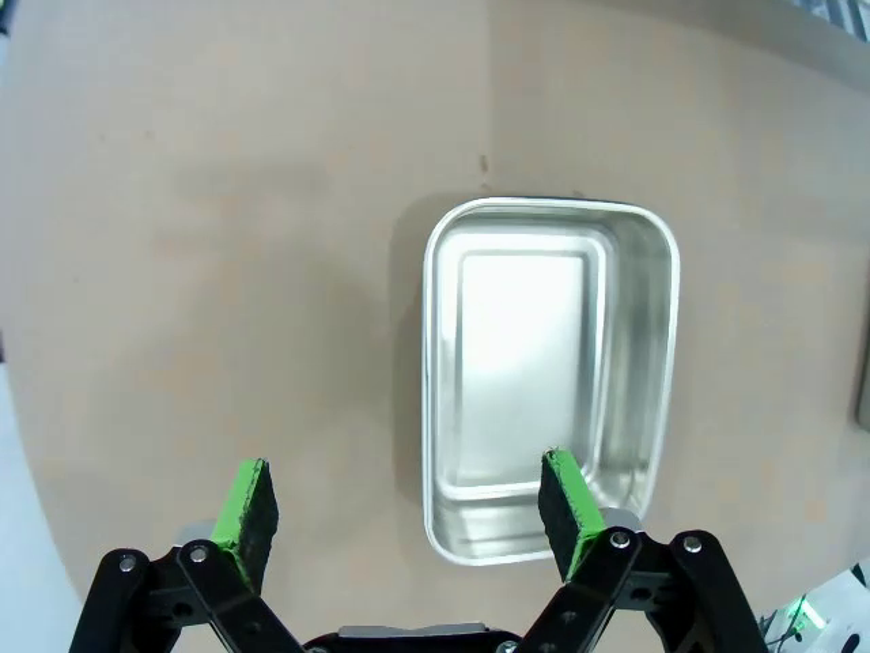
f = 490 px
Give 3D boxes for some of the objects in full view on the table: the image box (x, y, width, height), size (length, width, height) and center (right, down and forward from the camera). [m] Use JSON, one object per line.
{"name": "silver metal tray", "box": [423, 197, 257, 368], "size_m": [0.208, 0.138, 0.034], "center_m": [0.062, 0.037, 0.268]}

